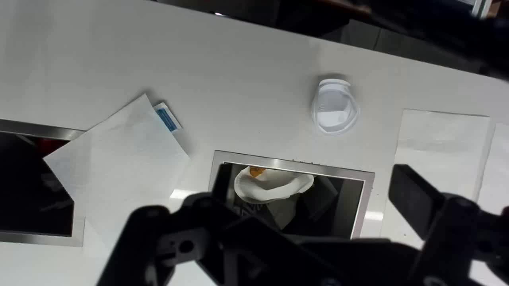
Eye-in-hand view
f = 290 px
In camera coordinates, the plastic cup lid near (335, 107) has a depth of 0.48 m.
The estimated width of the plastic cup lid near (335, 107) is 0.08 m.
